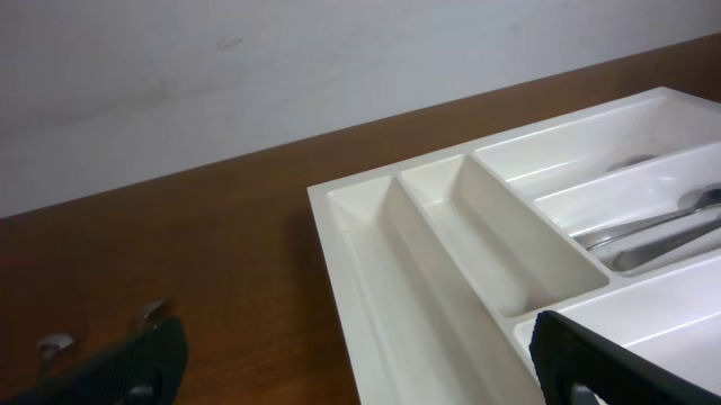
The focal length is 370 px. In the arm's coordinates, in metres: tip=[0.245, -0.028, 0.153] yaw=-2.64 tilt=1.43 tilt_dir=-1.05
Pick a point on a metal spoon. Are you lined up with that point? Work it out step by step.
Metal spoon: at (602, 236)
Going straight down, the gripper lands: below the picture
Gap right in the picture ≈ 0.187 m
Gap up in the picture ≈ 0.187 m
Picture right, in the arm's axes = (cos(yaw), sin(yaw)) = (cos(-2.64), sin(-2.64)) = (-0.877, -0.481)
Picture up, in the arm's axes = (-sin(yaw), cos(yaw)) = (0.481, -0.877)
Move = gap right * picture right + gap up * picture up = 0.187 * (-0.877, -0.481) + 0.187 * (0.481, -0.877) = (-0.074, -0.254) m
Goal = tip + move = (0.245, -0.028) + (-0.074, -0.254) = (0.171, -0.282) m
Distance to move = sqrt((-0.074)^2 + (-0.254)^2) = 0.265 m
Lined up (within 0.02 m)? 0.265 >= 0.02, so no
